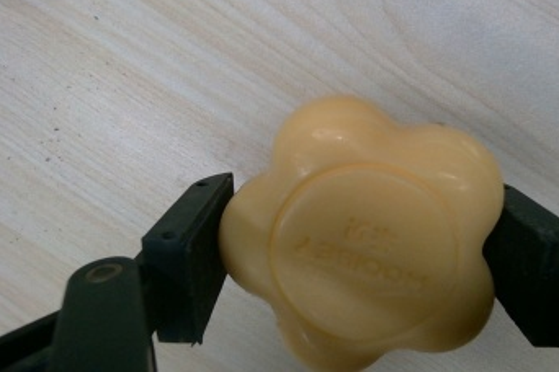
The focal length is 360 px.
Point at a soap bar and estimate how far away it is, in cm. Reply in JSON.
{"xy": [357, 227], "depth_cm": 6.9}
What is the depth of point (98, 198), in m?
0.133
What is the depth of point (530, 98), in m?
0.111
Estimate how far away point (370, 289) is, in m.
0.071
